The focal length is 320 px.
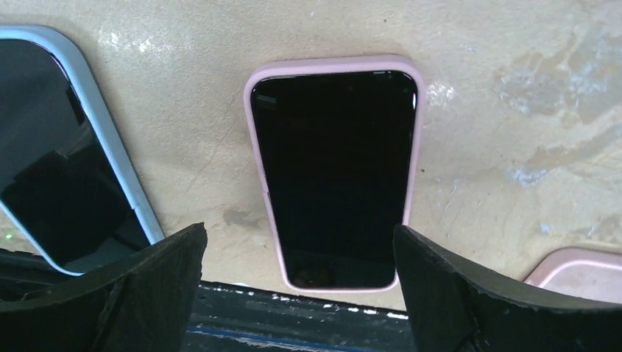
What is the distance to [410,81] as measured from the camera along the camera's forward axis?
0.125 m

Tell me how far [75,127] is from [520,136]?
209mm

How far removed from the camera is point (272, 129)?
14.1cm

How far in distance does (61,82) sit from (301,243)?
0.136 meters

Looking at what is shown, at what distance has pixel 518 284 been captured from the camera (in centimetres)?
7.9

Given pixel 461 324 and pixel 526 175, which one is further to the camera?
pixel 526 175

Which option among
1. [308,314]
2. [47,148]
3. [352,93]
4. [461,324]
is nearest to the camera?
[461,324]

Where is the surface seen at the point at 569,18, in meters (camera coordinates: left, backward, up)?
(-0.099, -0.119, 0.060)

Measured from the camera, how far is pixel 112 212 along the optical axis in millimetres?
177

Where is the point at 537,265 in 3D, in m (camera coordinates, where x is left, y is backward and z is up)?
(-0.152, -0.206, -0.060)

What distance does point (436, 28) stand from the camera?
123mm

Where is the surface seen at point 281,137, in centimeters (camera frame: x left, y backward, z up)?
(1.3, -14.3, 1.7)

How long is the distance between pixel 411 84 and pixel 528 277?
0.577ft

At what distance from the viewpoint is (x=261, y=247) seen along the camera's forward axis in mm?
206

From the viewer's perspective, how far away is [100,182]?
0.165 m

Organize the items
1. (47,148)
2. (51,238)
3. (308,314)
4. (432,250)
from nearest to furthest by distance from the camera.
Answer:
(432,250)
(47,148)
(51,238)
(308,314)

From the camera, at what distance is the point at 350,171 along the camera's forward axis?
153 millimetres

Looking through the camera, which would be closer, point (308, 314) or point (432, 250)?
point (432, 250)

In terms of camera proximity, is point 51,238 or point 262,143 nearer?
point 262,143

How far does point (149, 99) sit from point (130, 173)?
0.044 m

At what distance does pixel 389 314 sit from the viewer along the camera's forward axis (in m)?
0.244

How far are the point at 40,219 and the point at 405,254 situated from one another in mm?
199

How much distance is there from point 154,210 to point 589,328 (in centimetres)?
19.7
